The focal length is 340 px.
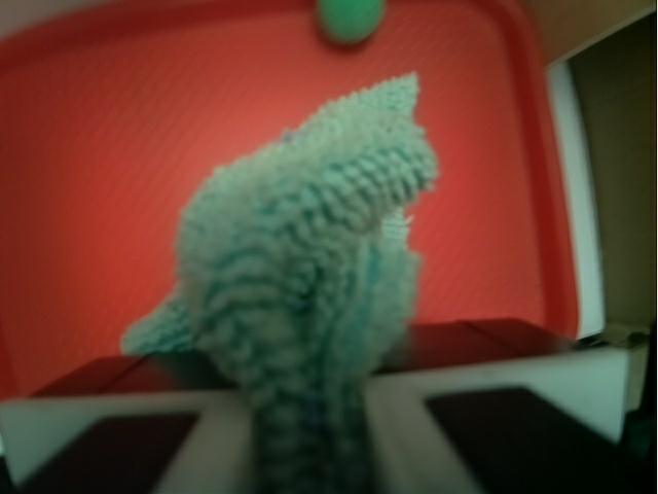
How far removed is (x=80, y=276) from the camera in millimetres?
203

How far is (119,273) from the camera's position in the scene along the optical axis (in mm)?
205

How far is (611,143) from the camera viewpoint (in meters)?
0.208

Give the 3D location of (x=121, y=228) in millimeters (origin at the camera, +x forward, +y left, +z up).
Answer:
(204, 117, 14)

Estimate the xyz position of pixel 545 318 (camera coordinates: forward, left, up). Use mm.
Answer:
(227, -162, -46)

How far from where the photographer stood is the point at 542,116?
20.4cm

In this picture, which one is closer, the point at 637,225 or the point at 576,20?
the point at 576,20

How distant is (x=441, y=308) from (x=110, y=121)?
0.241m

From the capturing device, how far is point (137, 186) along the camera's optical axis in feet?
0.671

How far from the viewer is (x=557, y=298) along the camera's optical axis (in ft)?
0.706

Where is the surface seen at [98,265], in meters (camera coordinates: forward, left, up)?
(0.204, 0.132, -0.008)

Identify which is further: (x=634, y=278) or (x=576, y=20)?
(x=634, y=278)

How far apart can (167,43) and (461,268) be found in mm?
236

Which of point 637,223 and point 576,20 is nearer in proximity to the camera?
point 576,20

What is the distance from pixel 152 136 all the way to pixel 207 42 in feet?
0.222

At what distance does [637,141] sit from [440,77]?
0.130m

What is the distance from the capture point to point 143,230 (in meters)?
0.206

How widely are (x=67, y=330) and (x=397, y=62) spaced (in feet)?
0.890

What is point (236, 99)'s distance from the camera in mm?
207

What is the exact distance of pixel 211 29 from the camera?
20.4 cm

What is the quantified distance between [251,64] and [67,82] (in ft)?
0.380
